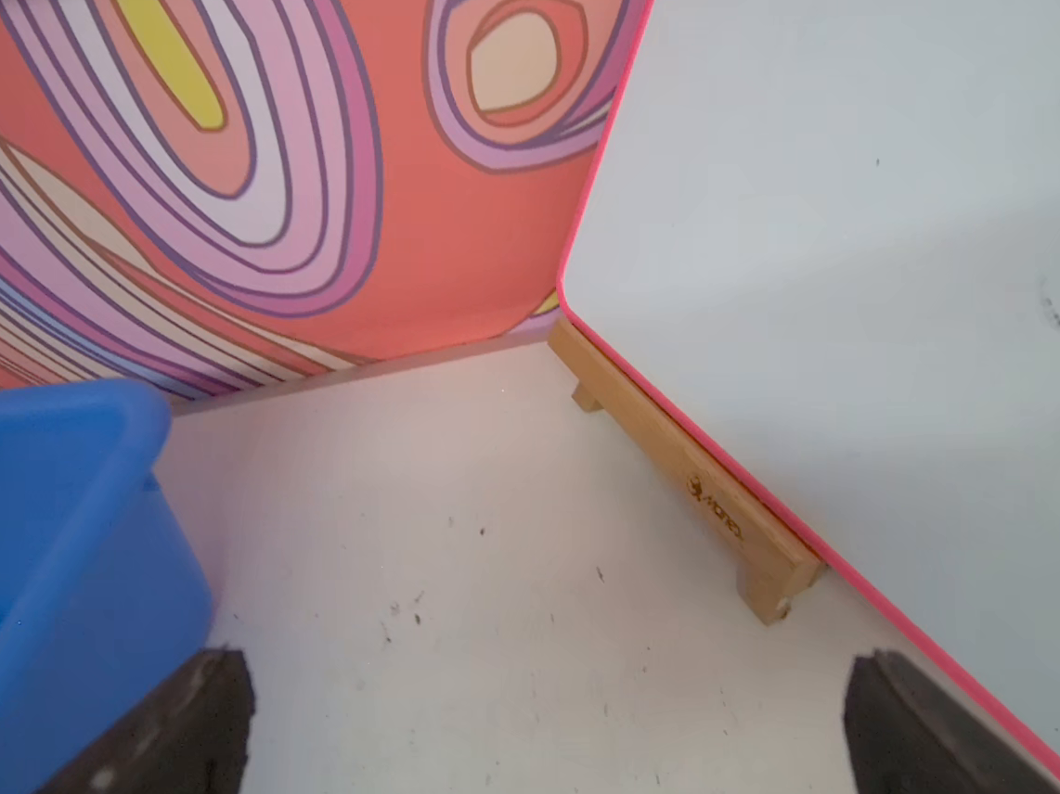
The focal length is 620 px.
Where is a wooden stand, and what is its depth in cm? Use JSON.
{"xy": [778, 564], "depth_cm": 25.6}
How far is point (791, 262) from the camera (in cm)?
27.3
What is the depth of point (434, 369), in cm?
45.7
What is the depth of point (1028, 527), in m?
0.206
